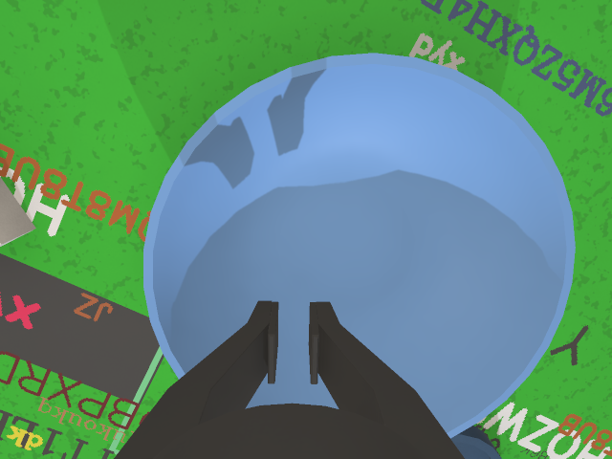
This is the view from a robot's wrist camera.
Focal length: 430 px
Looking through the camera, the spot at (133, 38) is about 16.0 cm away.
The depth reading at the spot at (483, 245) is 17.2 cm.
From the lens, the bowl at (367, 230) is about 18.0 cm away.
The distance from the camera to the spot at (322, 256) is 18.2 cm.
